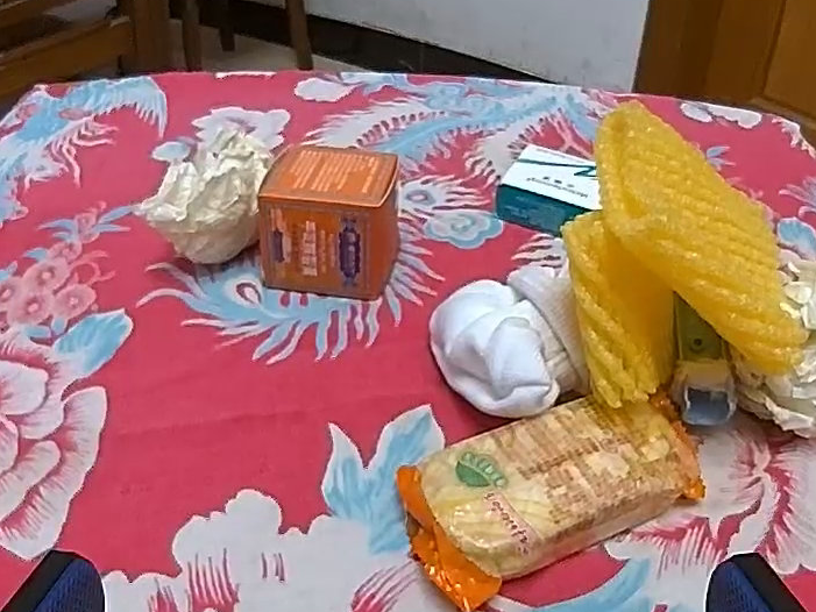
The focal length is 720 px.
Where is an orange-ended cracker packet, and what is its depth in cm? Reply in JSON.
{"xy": [533, 491], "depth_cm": 19.6}
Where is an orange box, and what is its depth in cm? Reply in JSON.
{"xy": [326, 203], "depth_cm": 26.0}
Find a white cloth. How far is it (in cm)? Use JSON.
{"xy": [508, 349], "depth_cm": 22.5}
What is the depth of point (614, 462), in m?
0.209
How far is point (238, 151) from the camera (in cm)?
27.4
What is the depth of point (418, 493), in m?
0.198
